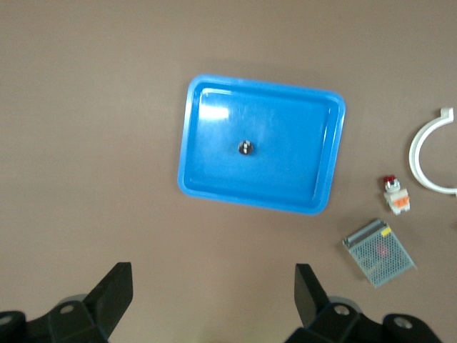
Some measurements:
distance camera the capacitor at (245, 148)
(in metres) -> Roughly 0.575 m.
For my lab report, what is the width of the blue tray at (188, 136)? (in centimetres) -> Roughly 33.3 cm.
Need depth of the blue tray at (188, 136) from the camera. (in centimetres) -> Roughly 59.5 cm.
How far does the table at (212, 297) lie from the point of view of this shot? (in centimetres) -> Roughly 67.9 cm.
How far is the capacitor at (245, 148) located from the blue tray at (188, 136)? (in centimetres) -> Roughly 12.6 cm.
